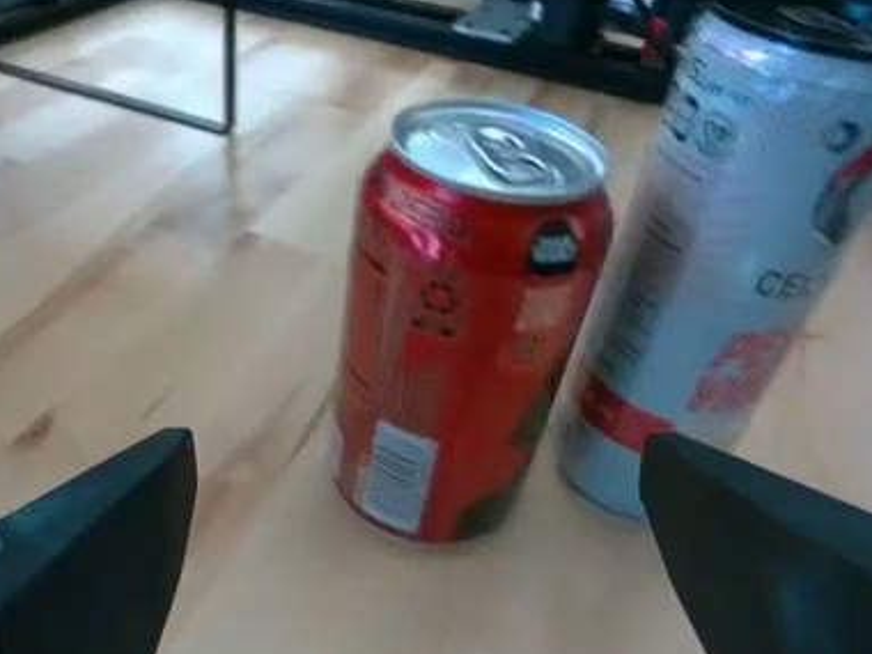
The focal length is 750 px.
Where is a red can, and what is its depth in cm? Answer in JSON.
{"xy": [473, 327], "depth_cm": 17.4}
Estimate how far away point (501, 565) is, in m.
0.231
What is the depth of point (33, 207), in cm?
36.8
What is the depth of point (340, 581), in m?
0.221
